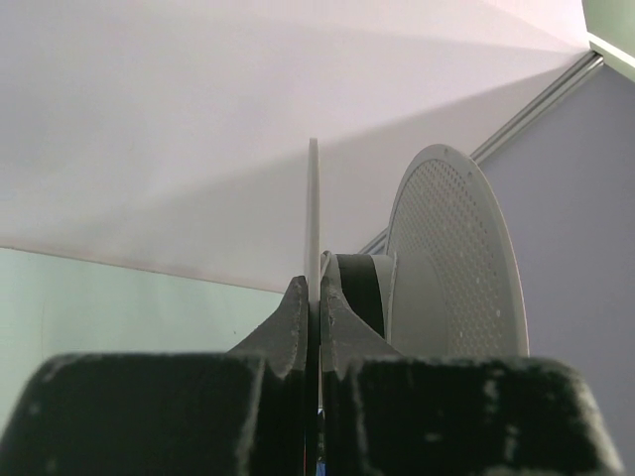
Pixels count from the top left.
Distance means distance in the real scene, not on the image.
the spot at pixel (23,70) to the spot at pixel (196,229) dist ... 38.1 cm.
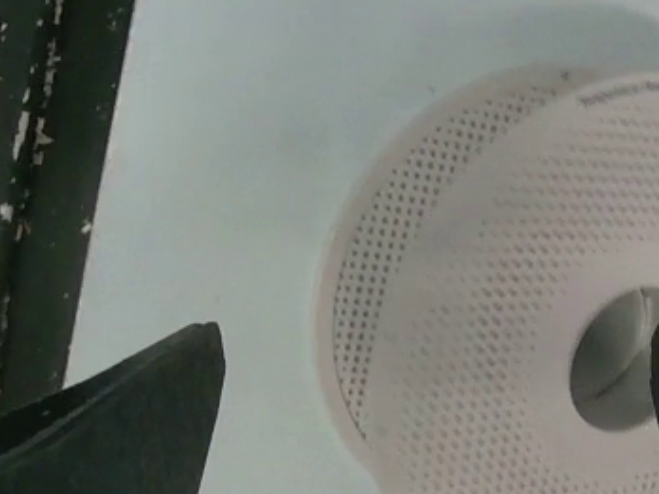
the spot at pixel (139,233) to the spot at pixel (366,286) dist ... 8.1 cm.
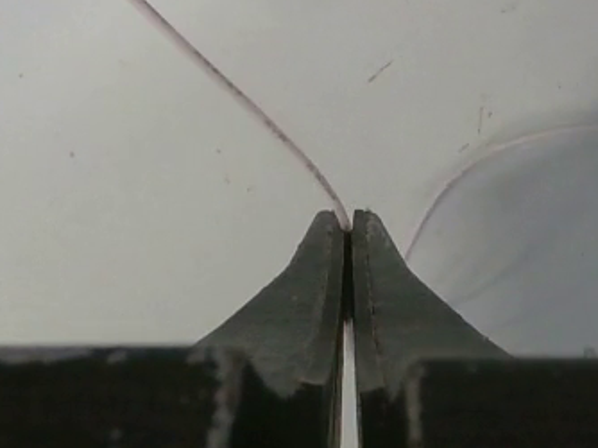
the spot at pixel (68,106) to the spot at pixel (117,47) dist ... 3.4 cm.
